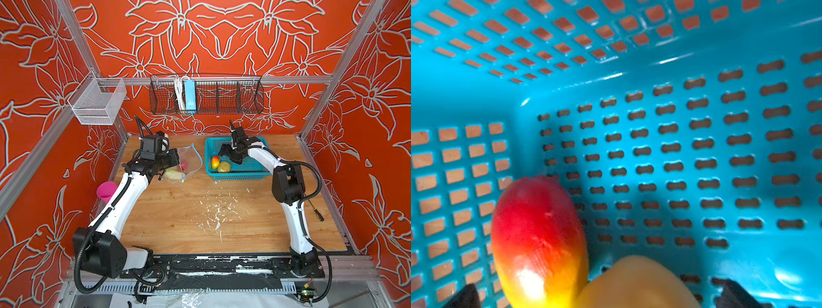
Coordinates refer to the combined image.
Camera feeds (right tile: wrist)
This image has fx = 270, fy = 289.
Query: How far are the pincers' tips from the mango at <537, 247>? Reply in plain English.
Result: 0.042 metres away.
